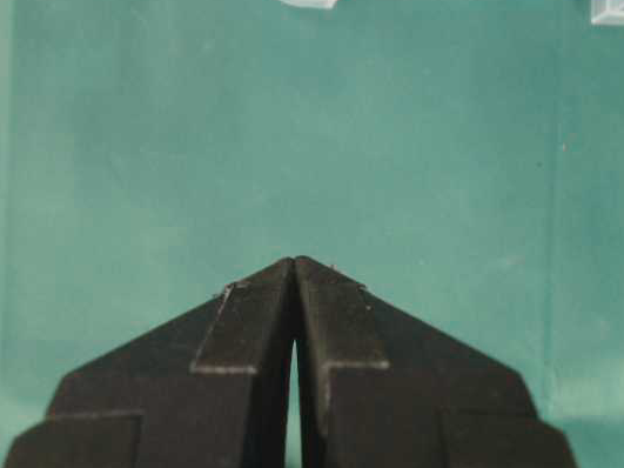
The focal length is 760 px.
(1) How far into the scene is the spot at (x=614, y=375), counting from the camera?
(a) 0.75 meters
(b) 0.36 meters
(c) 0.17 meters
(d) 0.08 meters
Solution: b
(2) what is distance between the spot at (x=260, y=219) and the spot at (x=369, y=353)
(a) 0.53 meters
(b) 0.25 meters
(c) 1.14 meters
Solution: b
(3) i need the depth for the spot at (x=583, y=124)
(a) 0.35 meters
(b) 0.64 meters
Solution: a
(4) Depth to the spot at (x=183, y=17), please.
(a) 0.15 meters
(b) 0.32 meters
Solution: b
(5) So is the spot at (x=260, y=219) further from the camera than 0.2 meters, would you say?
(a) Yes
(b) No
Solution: a
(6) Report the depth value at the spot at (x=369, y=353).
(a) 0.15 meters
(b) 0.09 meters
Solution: b
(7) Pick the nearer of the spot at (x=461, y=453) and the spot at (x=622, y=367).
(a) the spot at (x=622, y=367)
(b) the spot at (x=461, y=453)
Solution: b
